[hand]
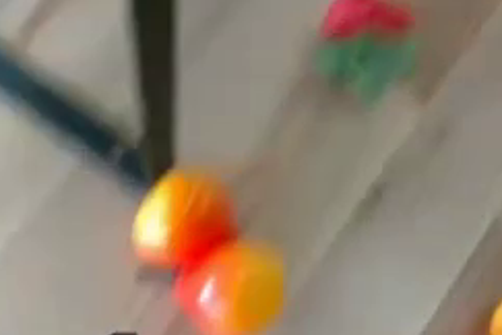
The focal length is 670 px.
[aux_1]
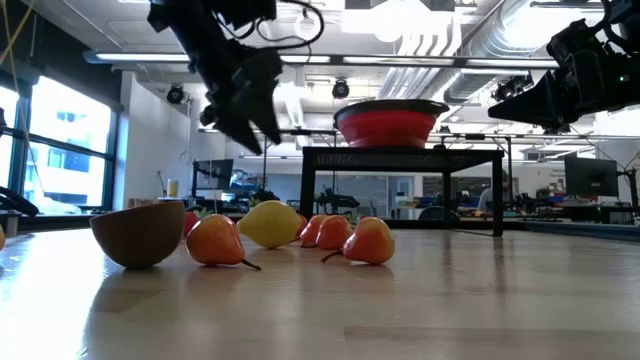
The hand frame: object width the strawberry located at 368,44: 3.6 centimetres
